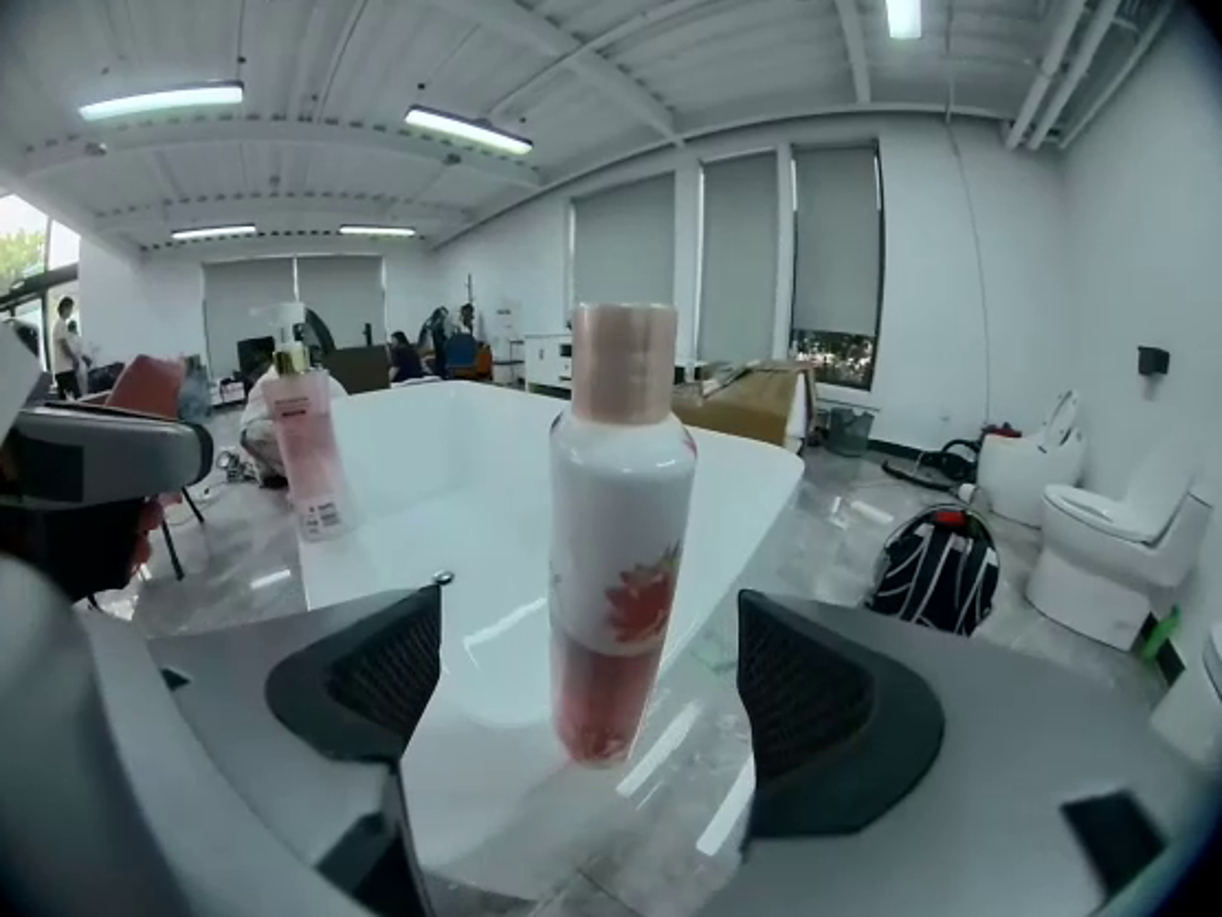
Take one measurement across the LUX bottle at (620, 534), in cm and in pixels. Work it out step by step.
Real span ≈ 4.0 cm
Edge pixels: (550, 534), (684, 534)
Span in pixels = 684 - 550 = 134 px
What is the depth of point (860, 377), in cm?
232.0
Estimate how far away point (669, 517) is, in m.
0.089
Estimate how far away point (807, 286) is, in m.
2.462
